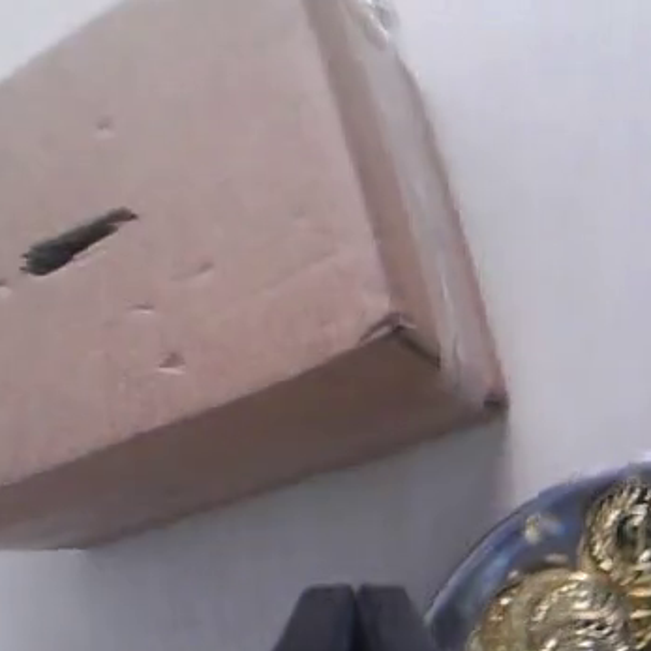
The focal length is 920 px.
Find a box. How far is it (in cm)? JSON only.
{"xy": [160, 286], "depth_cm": 25.4}
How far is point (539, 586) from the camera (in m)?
0.293
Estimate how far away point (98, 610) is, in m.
0.374
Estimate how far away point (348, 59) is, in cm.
25.7
